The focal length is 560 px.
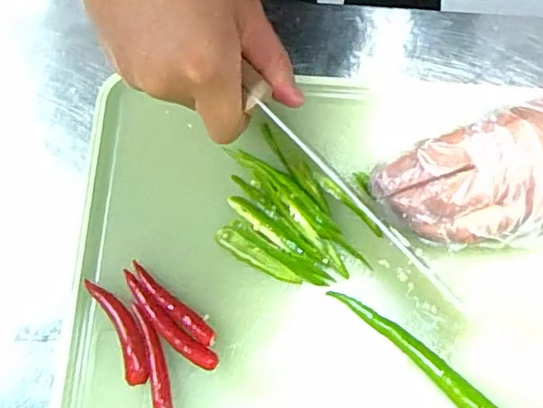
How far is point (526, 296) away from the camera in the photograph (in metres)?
0.368

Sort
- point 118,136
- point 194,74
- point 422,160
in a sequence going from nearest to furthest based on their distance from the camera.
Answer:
1. point 194,74
2. point 422,160
3. point 118,136

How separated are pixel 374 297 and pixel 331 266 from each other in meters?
0.032

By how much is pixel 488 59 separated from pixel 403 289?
16.9cm

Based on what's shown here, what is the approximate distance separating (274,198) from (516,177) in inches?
5.37

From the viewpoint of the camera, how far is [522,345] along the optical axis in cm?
36.3

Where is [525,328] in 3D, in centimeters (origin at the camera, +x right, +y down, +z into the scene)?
(16.4, 8.1, 36.5)

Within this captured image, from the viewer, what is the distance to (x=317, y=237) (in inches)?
13.44

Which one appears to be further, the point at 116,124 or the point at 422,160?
the point at 116,124

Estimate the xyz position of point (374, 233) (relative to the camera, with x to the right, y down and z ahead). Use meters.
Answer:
(0.063, 0.018, 0.343)

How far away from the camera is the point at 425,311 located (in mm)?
335

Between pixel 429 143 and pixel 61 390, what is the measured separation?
9.99 inches

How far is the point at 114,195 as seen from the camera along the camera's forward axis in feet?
1.164

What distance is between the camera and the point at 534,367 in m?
0.358

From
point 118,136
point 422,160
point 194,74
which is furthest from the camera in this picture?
point 118,136

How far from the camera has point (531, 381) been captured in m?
0.358

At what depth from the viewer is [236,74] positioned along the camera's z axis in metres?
0.278

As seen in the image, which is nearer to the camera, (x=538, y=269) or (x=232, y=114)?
(x=232, y=114)

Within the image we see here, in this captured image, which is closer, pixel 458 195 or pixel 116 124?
pixel 458 195

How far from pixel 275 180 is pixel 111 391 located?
0.517ft

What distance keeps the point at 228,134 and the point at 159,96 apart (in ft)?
0.134

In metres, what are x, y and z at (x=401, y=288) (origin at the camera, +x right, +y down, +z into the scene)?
(0.078, 0.051, 0.338)

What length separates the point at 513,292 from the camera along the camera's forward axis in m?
0.371
